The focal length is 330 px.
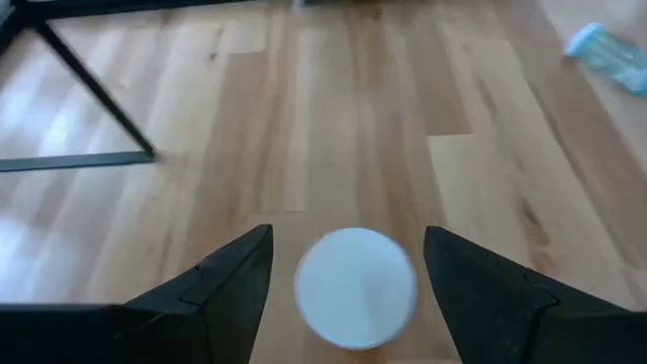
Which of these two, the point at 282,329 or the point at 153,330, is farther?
the point at 282,329

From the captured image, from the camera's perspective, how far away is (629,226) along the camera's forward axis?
0.628 feet

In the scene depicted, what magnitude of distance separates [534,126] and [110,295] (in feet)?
1.006

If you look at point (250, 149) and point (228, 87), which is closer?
point (250, 149)

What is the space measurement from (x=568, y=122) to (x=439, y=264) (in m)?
0.210

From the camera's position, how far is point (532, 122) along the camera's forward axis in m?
0.238

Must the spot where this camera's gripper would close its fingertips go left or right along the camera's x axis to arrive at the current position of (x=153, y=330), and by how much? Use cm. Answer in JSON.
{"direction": "left", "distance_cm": 3.2}

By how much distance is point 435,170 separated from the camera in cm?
22.4

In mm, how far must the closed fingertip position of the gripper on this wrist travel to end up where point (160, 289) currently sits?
63

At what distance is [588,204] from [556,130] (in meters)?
0.060

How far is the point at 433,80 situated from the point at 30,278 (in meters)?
0.322

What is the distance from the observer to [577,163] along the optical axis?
8.53 inches

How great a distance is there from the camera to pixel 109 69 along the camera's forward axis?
12.60 inches

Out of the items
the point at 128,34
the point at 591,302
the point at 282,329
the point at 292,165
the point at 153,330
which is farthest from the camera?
the point at 128,34

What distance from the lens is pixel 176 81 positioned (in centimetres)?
30.0

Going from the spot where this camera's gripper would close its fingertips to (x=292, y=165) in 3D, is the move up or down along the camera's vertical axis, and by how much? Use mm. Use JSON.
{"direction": "up", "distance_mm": 33}

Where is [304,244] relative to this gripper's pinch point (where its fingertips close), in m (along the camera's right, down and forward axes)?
(-0.023, 0.018, 0.096)

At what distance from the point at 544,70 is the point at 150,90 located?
34.0 cm

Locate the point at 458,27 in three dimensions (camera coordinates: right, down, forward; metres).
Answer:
(0.123, -0.146, 0.302)

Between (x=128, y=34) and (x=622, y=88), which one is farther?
(x=128, y=34)

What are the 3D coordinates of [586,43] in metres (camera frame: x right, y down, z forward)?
(0.202, -0.109, 0.251)

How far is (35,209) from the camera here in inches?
9.42

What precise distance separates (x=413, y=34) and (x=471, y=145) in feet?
0.438

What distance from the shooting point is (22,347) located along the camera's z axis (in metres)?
0.034

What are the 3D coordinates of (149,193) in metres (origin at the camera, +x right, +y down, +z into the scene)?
(-0.129, 0.006, 0.237)

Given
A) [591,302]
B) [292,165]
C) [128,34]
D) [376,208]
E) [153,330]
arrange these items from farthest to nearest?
[128,34] → [292,165] → [376,208] → [591,302] → [153,330]

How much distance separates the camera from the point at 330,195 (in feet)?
0.728
